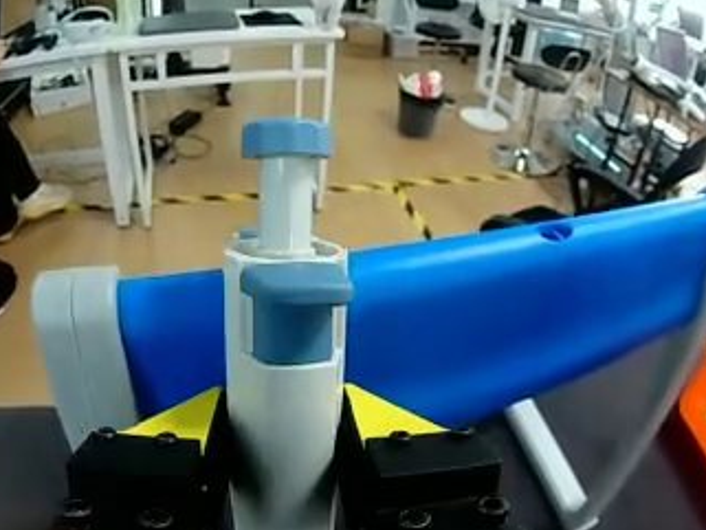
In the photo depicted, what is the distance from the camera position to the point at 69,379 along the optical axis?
0.320 feet

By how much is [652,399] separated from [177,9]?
9.485ft

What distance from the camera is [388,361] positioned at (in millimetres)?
133

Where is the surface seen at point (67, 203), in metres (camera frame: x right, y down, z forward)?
(-1.243, -0.250, 1.757)

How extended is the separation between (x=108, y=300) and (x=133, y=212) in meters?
1.890

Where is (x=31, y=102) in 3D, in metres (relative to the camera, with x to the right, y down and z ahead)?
(-2.057, -1.029, 2.364)

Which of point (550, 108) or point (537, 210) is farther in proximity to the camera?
point (550, 108)

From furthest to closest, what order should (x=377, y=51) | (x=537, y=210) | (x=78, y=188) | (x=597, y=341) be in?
(x=377, y=51) → (x=78, y=188) → (x=537, y=210) → (x=597, y=341)

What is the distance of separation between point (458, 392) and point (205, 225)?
5.729ft

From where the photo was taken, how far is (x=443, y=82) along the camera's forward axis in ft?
11.197

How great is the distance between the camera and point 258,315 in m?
0.082

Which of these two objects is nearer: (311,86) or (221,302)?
(221,302)

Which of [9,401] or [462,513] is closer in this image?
[462,513]

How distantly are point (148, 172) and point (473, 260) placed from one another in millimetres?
2072

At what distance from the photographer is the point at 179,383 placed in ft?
0.370

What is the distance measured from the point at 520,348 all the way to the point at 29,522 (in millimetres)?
353

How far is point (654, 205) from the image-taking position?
0.552ft

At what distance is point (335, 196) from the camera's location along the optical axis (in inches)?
79.46

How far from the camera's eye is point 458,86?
3373mm

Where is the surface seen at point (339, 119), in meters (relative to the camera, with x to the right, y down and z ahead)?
(-0.065, -0.844, 2.642)

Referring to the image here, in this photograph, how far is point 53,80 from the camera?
8.203 ft

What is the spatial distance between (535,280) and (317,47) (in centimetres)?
387.7

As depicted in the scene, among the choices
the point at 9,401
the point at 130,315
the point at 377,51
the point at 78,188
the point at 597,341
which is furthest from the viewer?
the point at 377,51
